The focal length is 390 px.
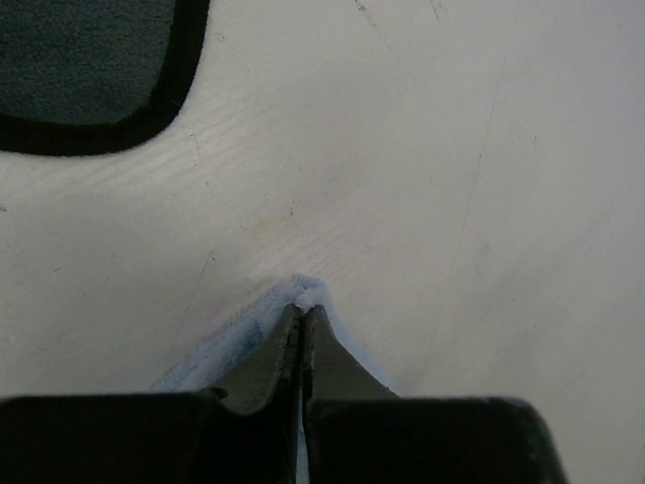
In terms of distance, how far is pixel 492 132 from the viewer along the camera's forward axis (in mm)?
212

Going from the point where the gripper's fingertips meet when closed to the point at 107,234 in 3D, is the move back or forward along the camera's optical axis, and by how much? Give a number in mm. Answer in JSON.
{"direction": "back", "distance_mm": 21}

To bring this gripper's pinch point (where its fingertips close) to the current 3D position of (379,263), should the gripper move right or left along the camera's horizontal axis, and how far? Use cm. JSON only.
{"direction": "right", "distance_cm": 3.1}

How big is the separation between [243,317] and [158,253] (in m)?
0.039

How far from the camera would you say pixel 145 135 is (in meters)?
0.129

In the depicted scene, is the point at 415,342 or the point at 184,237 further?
the point at 415,342

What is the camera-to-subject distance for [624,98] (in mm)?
274

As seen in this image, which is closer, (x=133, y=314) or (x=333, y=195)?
(x=133, y=314)

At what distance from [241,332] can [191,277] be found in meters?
0.029

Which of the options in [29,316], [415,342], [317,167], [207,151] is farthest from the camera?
[415,342]

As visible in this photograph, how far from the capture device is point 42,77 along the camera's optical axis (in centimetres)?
11.3

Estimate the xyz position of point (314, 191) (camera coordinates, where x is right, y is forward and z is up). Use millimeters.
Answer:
(-6, 163, 22)

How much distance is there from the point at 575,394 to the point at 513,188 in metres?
0.155

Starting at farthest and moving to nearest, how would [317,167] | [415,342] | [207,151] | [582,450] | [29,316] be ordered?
[582,450] → [415,342] → [317,167] → [207,151] → [29,316]

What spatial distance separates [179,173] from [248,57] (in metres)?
0.051

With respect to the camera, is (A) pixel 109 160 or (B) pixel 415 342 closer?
(A) pixel 109 160

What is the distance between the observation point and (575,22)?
24.3 cm

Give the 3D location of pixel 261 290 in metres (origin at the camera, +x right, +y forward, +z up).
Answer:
(-0.026, 0.154, -0.018)

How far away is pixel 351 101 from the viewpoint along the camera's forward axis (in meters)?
0.169

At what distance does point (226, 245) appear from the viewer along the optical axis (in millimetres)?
147

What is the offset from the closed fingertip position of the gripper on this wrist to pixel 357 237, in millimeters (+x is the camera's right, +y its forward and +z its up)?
(21, 26, 28)

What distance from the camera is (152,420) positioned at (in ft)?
0.105

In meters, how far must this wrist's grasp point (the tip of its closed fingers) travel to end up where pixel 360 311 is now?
0.037

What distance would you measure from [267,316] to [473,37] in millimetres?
174

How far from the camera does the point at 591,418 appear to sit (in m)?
0.277

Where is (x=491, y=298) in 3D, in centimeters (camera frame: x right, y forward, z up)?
(9.1, 21.9, -3.0)

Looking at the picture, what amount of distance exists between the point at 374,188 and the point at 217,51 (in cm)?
8.3
